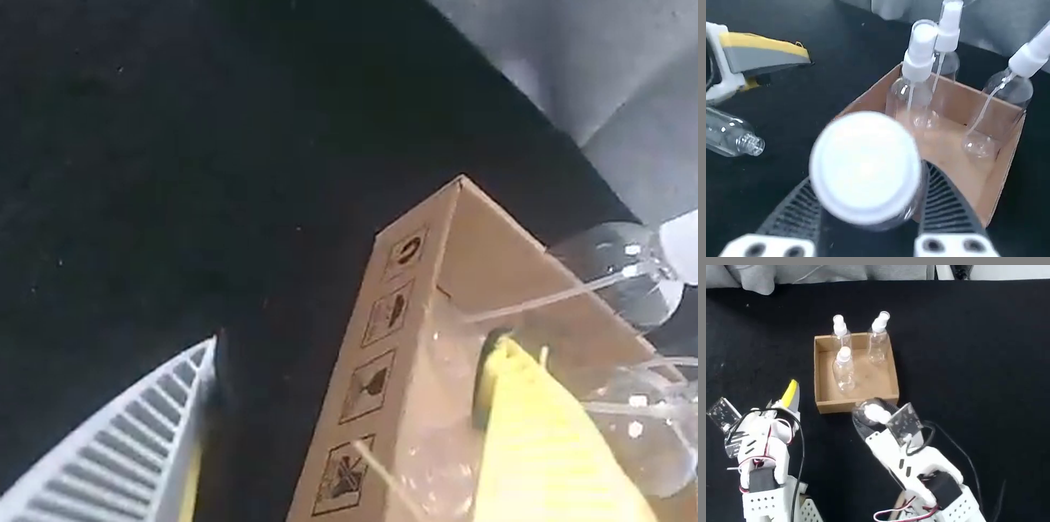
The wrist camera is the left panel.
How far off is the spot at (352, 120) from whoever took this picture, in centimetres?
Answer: 31.8 cm
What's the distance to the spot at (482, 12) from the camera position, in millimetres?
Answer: 401 mm
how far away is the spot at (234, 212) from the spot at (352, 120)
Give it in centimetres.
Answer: 9.9 cm
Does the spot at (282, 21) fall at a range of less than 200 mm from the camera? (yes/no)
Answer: No
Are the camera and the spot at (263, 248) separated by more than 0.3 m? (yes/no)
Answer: No
